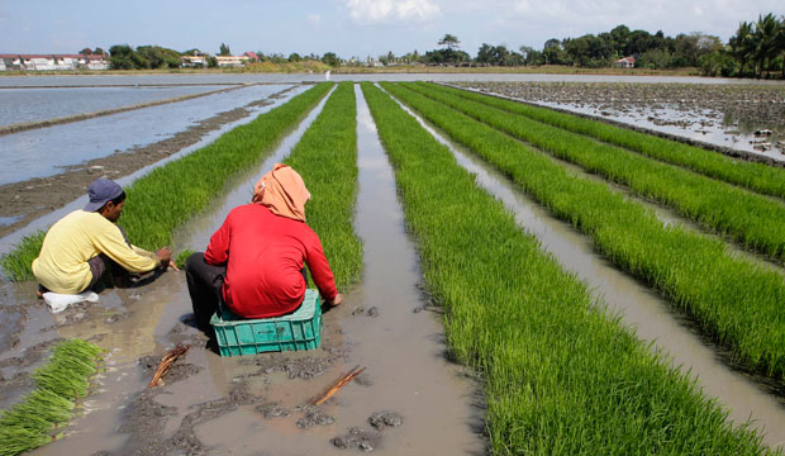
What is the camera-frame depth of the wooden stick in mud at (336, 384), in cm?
211.9
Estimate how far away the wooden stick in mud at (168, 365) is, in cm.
223.8
